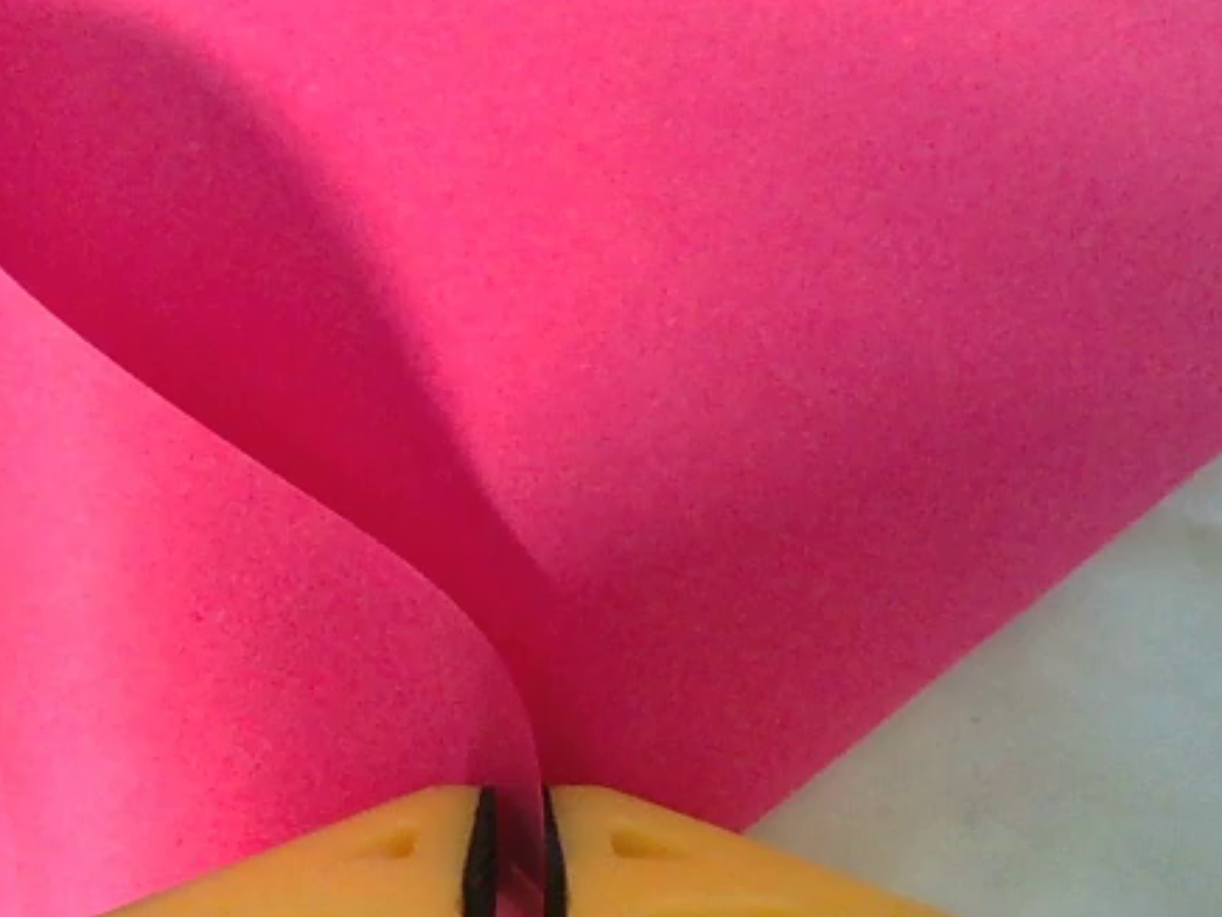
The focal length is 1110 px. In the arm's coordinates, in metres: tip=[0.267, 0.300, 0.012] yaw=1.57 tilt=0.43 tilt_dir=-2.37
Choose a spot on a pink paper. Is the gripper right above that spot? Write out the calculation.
Pink paper: pixel (556, 248)
Going straight down, the gripper lands at: (520, 833)
Gap right in the image ≈ 0.003 m
Gap up in the image ≈ 0.049 m
Image right, in the arm's axes = (cos(yaw), sin(yaw)) = (cos(1.57), sin(1.57)) = (0.001, 1.000)
Image up, in the arm's axes = (-sin(yaw), cos(yaw)) = (-1.000, 0.001)
Move = gap right × image right + gap up × image up = 0.003 × (0.001, 1.000) + 0.049 × (-1.000, 0.001) = (-0.049, 0.003) m
Goal = tip + move = (0.267, 0.300) + (-0.049, 0.003) = (0.218, 0.303) m
Length of the move = √((-0.049)² + 0.003²) = 0.049 m
Lined up (within 0.02 m)? 0.049 ≥ 0.02, so no
